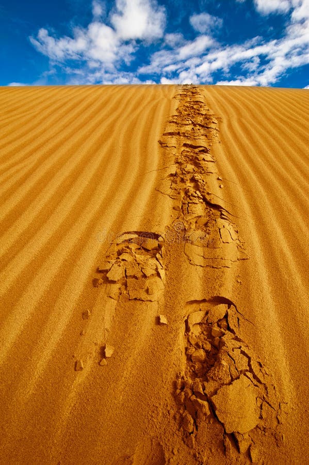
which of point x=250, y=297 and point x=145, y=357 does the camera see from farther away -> point x=250, y=297
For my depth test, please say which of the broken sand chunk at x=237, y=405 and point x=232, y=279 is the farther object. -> point x=232, y=279
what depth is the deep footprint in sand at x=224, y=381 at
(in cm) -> 57.9 cm
